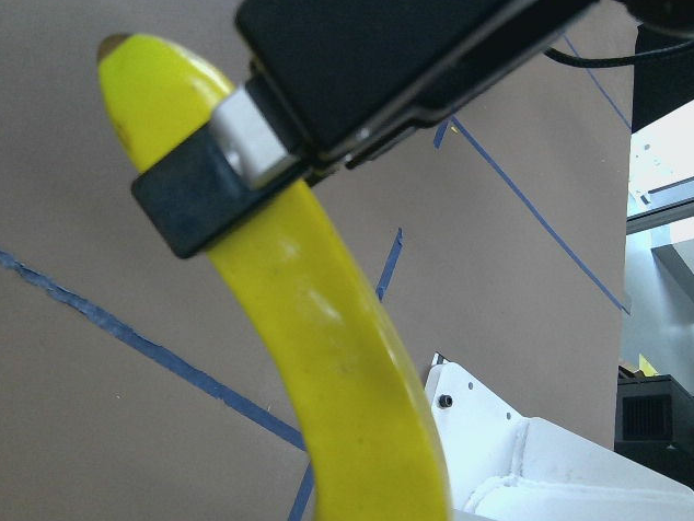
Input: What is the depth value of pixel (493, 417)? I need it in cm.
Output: The camera is 47.7 centimeters from pixel (493, 417).
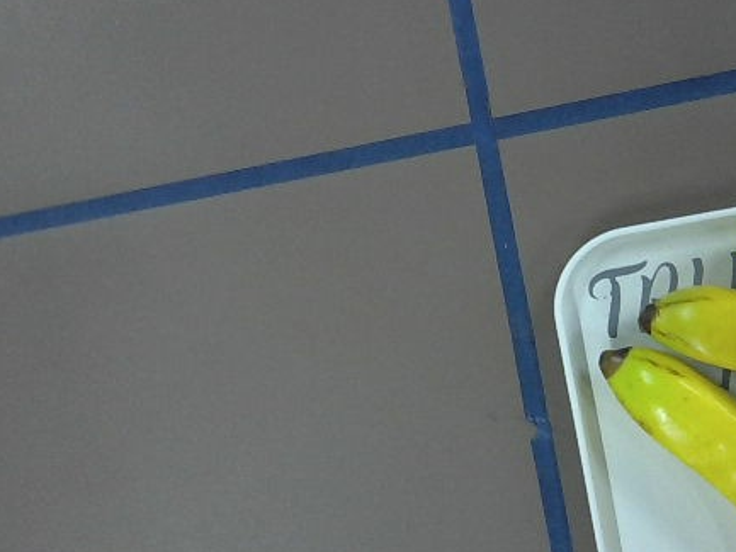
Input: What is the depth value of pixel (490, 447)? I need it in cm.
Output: The camera is 35.6 centimeters from pixel (490, 447).
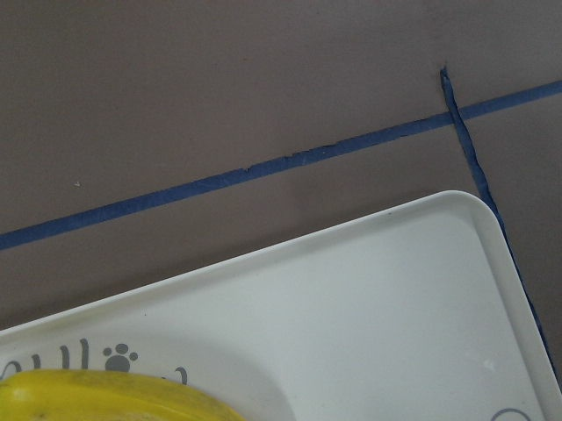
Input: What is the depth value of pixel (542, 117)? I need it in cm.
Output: The camera is 32.2 centimeters from pixel (542, 117).
